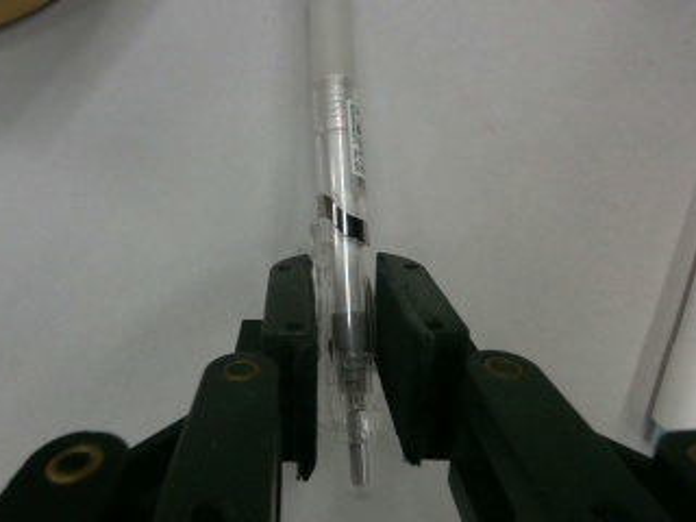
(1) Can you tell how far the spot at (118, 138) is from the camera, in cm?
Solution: 12.2 centimetres
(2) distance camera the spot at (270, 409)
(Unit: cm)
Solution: 5.9 centimetres
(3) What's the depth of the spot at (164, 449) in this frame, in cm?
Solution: 6.3 centimetres
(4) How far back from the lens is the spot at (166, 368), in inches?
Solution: 4.4 inches
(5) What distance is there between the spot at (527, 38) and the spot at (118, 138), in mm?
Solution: 126 millimetres
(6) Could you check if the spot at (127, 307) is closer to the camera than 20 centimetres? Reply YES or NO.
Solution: YES
